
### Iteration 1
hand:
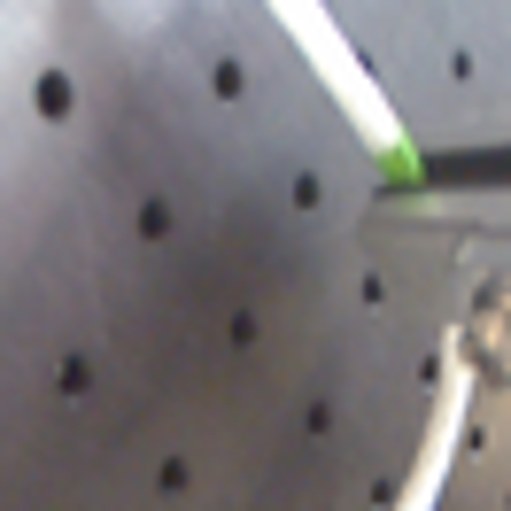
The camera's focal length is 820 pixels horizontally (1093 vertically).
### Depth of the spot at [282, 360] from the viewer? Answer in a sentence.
The camera depth at the spot at [282, 360] is 16.0 centimetres.


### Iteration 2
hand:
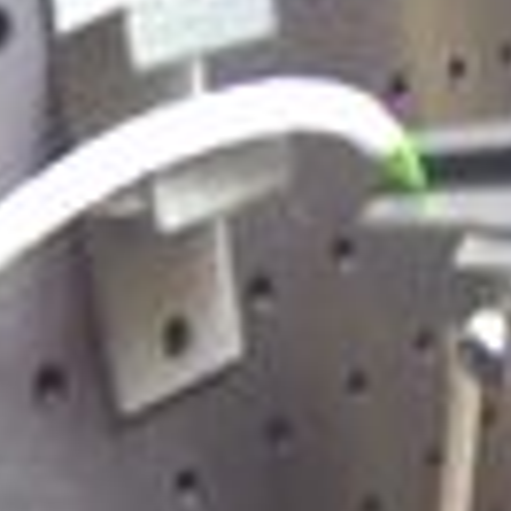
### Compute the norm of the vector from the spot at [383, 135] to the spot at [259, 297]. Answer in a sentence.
Measured point to point, the spot at [383, 135] and the spot at [259, 297] are 6.0 centimetres apart.

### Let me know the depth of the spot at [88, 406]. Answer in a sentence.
The depth of the spot at [88, 406] is 14.9 centimetres.

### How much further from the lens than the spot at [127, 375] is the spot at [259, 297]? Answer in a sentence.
Subtracting the depth of the spot at [127, 375] from that of the spot at [259, 297] gives 2.8 centimetres.

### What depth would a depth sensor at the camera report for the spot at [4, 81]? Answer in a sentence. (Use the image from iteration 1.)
The camera is separated from the spot at [4, 81] by 12.2 centimetres.

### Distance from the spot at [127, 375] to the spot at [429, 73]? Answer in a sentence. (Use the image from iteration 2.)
The spot at [429, 73] and the spot at [127, 375] sit about 10.1 centimetres from each other.

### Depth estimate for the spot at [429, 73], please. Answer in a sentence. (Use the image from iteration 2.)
The camera is separated from the spot at [429, 73] by 20.4 centimetres.

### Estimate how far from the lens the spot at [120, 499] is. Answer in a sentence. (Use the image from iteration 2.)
The camera's distance to the spot at [120, 499] comes out to 15.4 centimetres.

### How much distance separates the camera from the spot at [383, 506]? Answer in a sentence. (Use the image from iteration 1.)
The camera is separated from the spot at [383, 506] by 18.3 centimetres.

